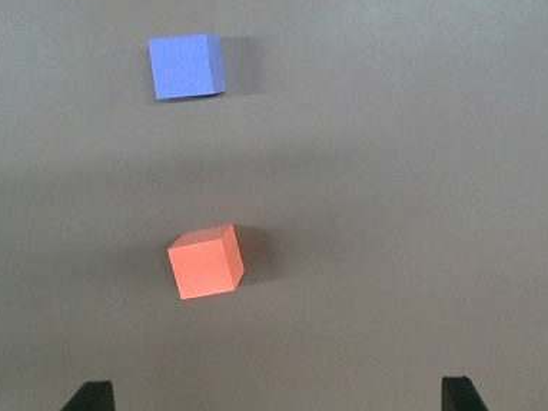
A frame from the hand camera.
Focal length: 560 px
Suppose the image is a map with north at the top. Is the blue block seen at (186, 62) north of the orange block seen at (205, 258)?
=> yes
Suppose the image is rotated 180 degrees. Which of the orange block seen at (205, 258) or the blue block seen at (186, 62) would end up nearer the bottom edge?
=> the blue block
